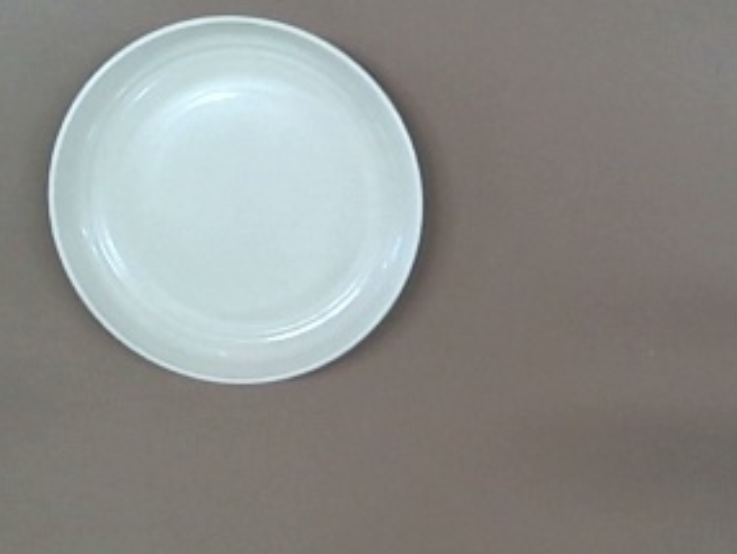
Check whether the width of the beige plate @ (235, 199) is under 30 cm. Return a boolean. true
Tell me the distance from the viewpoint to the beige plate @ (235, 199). 0.552 m
